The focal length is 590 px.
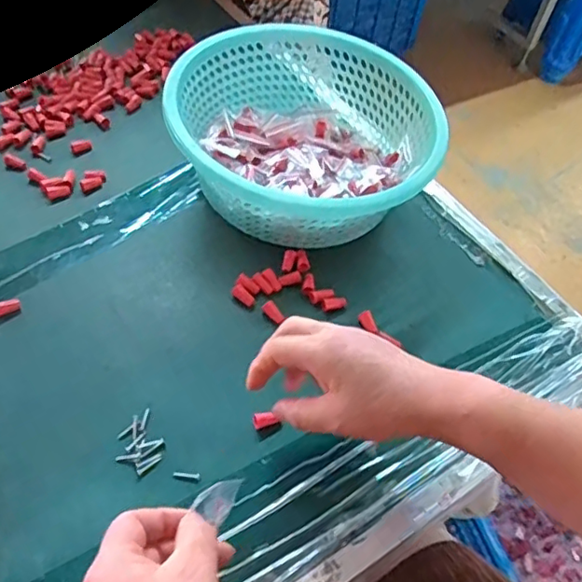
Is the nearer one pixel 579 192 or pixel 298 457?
pixel 298 457

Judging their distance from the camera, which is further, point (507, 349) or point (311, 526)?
point (507, 349)

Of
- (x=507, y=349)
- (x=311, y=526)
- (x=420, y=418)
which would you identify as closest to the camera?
(x=420, y=418)

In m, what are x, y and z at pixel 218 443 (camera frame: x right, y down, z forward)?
(-0.058, 0.122, 0.472)

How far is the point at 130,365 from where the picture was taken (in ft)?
1.66

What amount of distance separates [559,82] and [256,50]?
1.92 meters

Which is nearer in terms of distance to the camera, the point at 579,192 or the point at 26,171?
the point at 26,171

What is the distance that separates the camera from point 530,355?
1.787 feet

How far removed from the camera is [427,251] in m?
0.62

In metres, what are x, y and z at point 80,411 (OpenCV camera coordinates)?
(-0.171, 0.098, 0.481)

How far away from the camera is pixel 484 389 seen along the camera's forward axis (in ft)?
1.22

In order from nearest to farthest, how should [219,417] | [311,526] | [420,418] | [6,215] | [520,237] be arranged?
[420,418]
[311,526]
[219,417]
[6,215]
[520,237]

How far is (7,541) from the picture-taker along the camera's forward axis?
0.42 metres

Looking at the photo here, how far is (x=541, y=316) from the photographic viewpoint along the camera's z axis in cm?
57.5

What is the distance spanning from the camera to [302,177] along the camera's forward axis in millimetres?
576

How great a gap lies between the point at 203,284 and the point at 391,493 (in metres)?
0.26

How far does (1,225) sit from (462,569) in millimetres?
540

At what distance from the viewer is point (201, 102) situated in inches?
24.92

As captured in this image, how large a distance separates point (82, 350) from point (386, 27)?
2009mm

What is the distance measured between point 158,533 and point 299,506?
0.14 meters

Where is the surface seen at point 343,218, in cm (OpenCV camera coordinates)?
(4.9, -6.7, 54.7)

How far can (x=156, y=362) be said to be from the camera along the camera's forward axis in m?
0.51

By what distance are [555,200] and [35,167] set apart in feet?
5.38
